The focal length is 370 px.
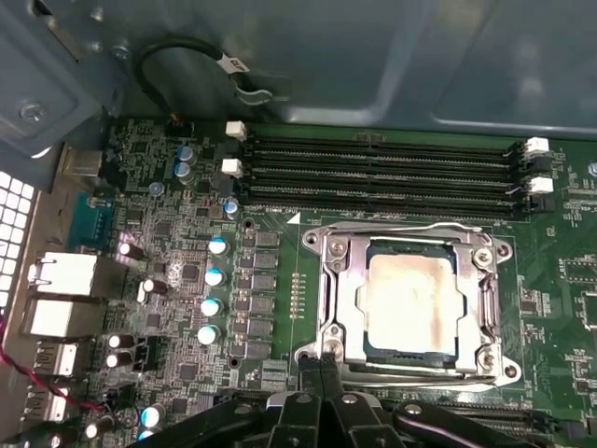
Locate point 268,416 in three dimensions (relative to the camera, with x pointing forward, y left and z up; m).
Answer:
(0.106, 0.008, -0.054)

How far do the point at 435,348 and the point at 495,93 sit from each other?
0.118 m

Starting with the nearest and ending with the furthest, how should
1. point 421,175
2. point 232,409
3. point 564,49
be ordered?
point 232,409, point 564,49, point 421,175

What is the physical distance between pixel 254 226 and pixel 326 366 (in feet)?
0.246

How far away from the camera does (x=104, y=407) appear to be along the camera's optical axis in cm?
14.9

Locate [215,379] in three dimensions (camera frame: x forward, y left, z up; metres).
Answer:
(0.168, 0.037, -0.069)

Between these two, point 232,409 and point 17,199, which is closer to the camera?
point 232,409

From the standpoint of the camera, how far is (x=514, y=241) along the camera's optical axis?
182 millimetres

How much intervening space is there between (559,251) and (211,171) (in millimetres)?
179

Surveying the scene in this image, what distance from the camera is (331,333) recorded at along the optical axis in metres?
0.169

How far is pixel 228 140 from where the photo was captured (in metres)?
0.181

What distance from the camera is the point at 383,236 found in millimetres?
181

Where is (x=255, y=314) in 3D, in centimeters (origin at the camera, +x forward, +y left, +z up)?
(17.4, 1.9, -4.0)

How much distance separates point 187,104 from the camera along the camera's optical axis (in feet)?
0.617

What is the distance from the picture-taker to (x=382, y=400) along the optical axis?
0.164 m

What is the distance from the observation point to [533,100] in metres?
0.169

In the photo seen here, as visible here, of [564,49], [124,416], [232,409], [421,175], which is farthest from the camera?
[421,175]

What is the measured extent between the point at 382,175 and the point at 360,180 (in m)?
0.013

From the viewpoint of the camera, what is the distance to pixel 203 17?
0.450ft

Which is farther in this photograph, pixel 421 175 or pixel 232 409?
pixel 421 175

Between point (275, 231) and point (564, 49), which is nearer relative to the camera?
point (564, 49)

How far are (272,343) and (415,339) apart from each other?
65 millimetres

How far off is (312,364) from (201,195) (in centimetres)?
9.9
